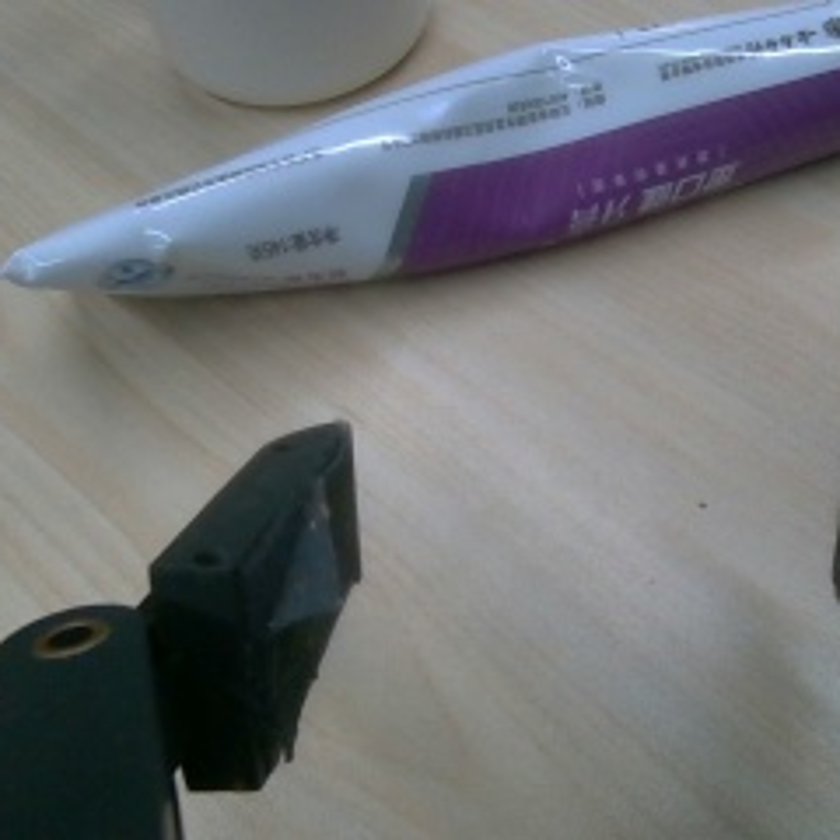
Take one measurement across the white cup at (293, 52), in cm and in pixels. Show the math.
Real size ~ 5.6 cm
Opposite edges: (169, 52), (407, 52)
Size in pixels = 407 - 169 = 238 px
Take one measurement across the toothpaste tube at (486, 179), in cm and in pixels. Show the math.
Real size ~ 3.5 cm
Opposite edges: (460, 72), (505, 252)
Size in pixels = sqrt((505 - 460)**2 + (252 - 72)**2) = 186 px
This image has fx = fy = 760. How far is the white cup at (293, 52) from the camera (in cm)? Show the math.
Distance = focal length * real size / size in pixels = 760 * 5.6 / 238 = 17.9 cm
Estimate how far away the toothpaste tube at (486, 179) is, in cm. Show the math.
Distance = focal length * real size / size in pixels = 760 * 3.5 / 186 = 14.3 cm
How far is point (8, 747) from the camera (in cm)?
5.1
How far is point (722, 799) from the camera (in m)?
0.113
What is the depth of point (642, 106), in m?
0.148
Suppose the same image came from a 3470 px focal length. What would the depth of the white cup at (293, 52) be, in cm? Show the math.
Distance = focal length * real size / size in pixels = 3470 * 5.6 / 238 = 81.6 cm
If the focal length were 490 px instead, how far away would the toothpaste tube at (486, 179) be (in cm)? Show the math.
Distance = focal length * real size / size in pixels = 490 * 3.5 / 186 = 9.2 cm
